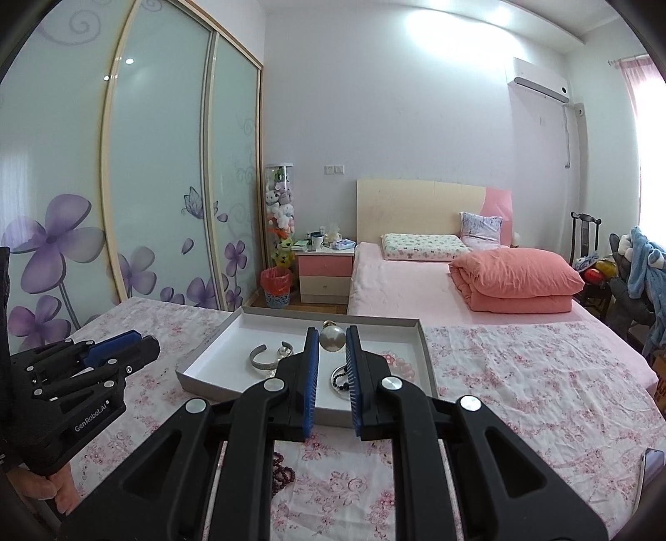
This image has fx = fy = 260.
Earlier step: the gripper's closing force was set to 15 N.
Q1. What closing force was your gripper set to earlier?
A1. The gripper's closing force was set to 15 N.

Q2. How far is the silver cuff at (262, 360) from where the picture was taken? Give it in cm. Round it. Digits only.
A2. 36

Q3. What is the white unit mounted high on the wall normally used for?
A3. Cooling the room

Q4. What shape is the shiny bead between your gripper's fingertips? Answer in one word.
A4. Round

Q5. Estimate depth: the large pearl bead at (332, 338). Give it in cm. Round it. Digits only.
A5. 13

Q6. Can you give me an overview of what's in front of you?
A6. I'm in a bright bedroom, with a shallow white tray holding jewellery on a floral cloth in front of me and a round bead between my black and blue gripper fingers. Behind it are a bed with pink bedding, a small bedside cabinet and an air conditioner high on the wall. Sliding wardrobe doors decorated with purple flowers stand on the left.

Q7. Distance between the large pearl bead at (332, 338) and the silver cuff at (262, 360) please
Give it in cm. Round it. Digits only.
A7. 27

